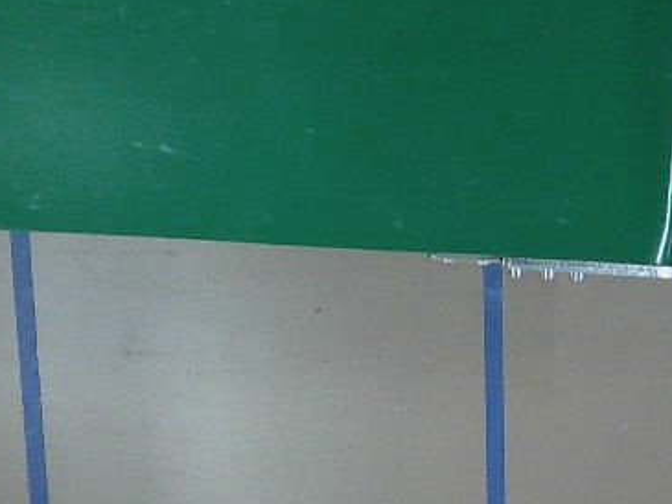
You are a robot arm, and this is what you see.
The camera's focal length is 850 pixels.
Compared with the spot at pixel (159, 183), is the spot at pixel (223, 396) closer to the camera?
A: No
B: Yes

A

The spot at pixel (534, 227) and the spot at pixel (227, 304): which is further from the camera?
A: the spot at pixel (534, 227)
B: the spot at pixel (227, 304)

B

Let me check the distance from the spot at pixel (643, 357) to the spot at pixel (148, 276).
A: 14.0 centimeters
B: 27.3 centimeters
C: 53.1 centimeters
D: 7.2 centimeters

B

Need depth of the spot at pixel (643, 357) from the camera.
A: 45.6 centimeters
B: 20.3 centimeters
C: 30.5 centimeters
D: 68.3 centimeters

A

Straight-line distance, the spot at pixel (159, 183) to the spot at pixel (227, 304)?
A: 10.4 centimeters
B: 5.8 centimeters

A

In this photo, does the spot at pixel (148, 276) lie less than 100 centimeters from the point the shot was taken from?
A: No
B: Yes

B

